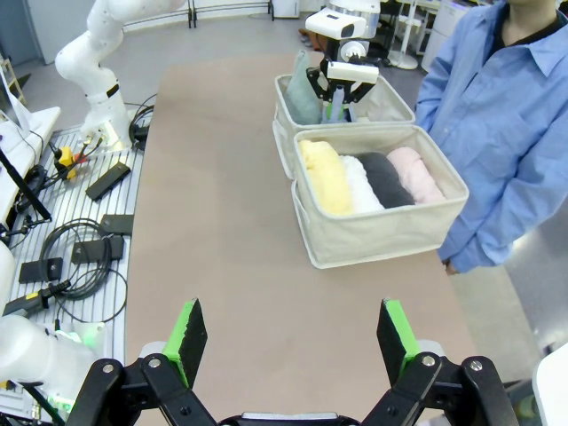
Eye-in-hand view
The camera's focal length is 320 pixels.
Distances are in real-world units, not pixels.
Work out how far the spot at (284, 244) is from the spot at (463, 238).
46.9 centimetres

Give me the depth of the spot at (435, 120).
75.7 centimetres

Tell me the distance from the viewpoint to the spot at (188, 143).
76.9 centimetres

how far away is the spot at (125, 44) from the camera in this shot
329.0 centimetres

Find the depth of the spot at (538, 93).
44.7 centimetres

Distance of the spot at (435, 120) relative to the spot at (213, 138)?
57.7 centimetres

